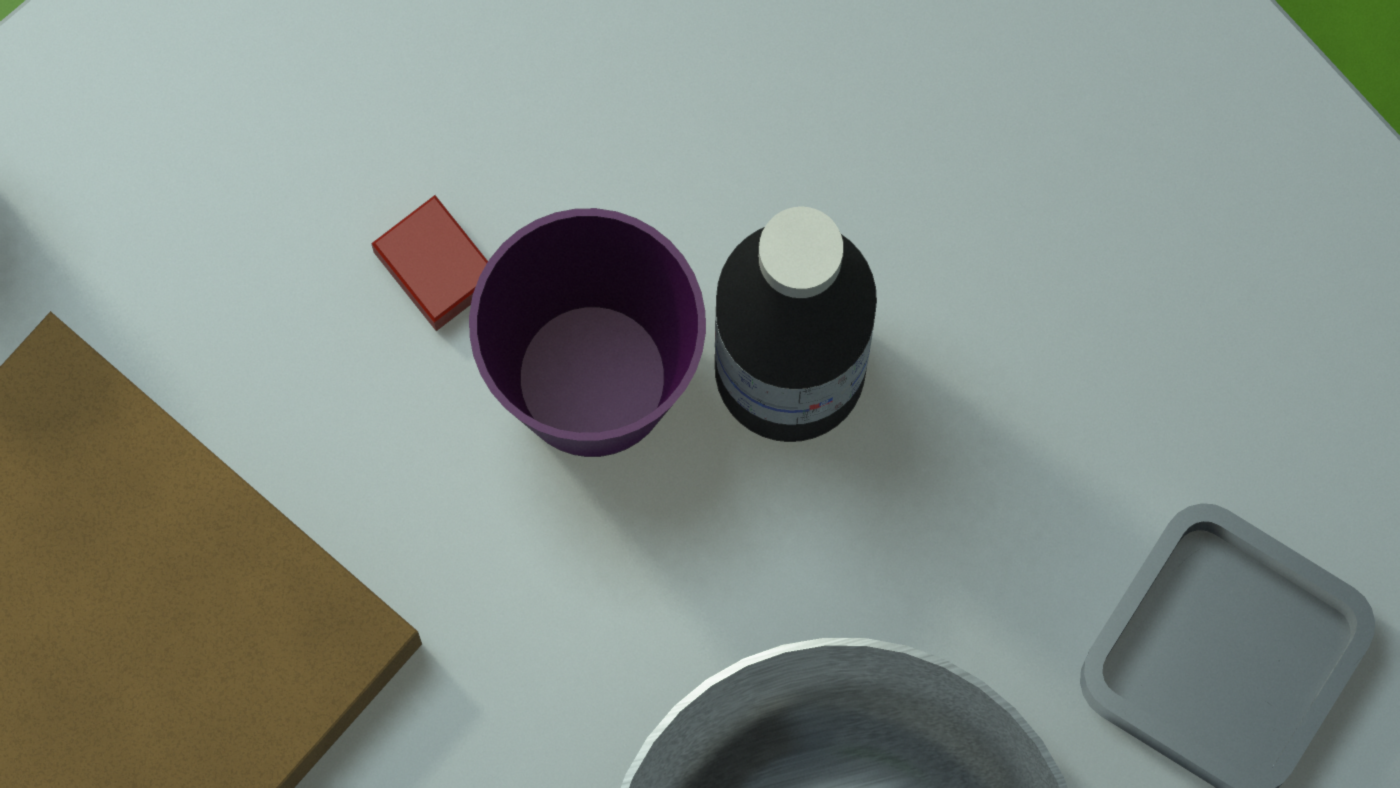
Operator: Does the block @ (432, 261) fall at a range of less than 20 feet from the camera? Reply YES or NO.
Robot: YES
Operator: What's the depth to the cup @ (587, 328)?
Robot: 7.6 feet
Operator: Estimate how far from the lens the bottle @ (793, 327) is.
Robot: 7.0 feet
Operator: For this image, determine the depth of the tray @ (1227, 650).
Robot: 7.5 feet
Operator: Report the depth value at point (788, 291).
Robot: 6.9 feet
Operator: Next, the distance between the tray @ (1227, 650) and the block @ (432, 261).
Robot: 1.1 feet
